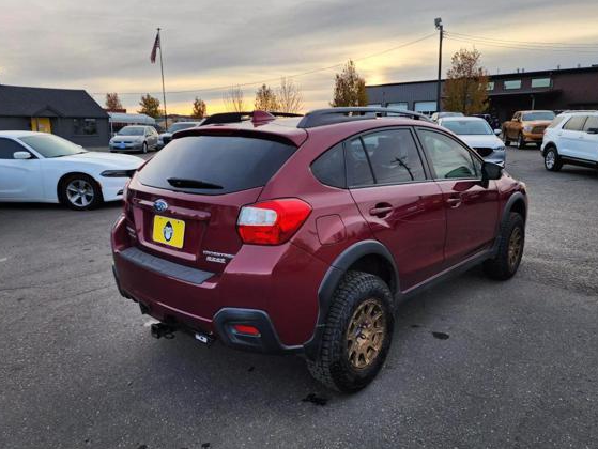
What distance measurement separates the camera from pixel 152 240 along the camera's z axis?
9.49 feet

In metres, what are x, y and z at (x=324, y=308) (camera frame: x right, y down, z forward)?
(0.14, 0.46, 2.53)

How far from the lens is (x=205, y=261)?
2538mm

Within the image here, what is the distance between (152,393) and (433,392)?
5.67 ft

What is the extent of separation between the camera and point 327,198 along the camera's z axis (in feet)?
8.52

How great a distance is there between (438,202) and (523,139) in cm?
2216

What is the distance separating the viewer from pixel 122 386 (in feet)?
9.56

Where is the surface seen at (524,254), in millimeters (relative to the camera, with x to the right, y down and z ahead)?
(2743, 370, 5590)

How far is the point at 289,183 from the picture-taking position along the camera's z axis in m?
2.49

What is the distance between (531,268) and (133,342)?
13.7ft

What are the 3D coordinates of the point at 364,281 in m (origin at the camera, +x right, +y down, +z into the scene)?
(0.39, 0.34, 2.73)

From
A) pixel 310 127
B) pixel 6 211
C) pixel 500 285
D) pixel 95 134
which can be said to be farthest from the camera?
pixel 95 134

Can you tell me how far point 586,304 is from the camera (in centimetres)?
410

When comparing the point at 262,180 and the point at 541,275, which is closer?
the point at 262,180

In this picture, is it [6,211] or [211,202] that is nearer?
[211,202]

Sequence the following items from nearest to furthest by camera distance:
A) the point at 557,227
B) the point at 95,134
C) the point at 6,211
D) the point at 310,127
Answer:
1. the point at 310,127
2. the point at 557,227
3. the point at 6,211
4. the point at 95,134

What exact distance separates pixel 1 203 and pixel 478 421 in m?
10.1

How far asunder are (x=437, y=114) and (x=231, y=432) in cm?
2197

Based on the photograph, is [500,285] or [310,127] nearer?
[310,127]

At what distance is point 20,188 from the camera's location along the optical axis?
8.75m

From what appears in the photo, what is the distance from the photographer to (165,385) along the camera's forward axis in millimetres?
2923

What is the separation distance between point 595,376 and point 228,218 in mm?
2546

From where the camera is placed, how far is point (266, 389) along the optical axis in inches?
113
